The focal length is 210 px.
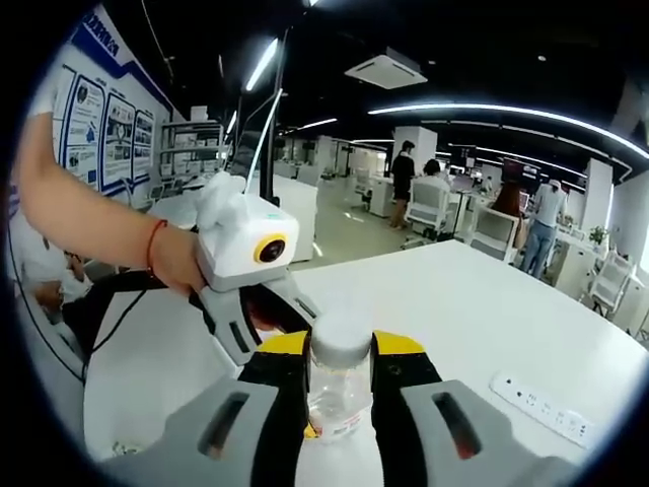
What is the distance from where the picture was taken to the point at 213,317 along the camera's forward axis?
122 millimetres

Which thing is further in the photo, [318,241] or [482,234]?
[318,241]

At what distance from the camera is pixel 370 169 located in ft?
16.864

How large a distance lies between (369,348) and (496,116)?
18.209ft

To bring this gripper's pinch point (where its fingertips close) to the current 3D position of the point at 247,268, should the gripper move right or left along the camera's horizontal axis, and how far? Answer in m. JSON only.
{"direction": "left", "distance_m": 0.071}

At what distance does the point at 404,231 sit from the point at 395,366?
3559 mm

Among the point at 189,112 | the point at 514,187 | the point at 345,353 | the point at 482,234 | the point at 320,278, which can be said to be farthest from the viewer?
the point at 189,112

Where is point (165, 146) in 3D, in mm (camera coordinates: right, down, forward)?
(-3585, -1887, 3137)

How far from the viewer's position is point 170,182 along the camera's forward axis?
123.61 inches

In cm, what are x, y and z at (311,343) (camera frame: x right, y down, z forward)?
(-1.3, 5.6, 10.2)

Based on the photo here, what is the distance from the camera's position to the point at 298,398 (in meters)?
0.056

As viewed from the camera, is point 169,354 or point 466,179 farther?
point 466,179

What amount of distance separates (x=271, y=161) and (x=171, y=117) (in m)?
4.922

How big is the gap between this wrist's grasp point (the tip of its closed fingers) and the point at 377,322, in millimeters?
253

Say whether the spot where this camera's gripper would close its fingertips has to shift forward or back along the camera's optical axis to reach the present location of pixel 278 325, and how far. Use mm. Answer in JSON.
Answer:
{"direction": "forward", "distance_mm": 61}

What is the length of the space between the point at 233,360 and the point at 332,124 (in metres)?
5.806

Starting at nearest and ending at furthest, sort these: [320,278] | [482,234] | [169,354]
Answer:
[169,354] → [320,278] → [482,234]

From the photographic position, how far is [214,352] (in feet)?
0.780

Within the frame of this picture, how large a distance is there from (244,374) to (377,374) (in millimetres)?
51

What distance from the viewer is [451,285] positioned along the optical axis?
487mm

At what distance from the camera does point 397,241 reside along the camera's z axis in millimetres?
2963

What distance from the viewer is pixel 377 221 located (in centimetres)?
387.6

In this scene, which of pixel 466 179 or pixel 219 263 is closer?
pixel 219 263

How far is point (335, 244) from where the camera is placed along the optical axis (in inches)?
105.10

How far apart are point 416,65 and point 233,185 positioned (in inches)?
136.23

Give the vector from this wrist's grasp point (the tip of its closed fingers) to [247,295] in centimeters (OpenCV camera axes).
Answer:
(-8.6, -0.5, 3.9)

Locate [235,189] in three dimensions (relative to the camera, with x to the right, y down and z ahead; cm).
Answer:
(-6.8, -3.2, 13.2)
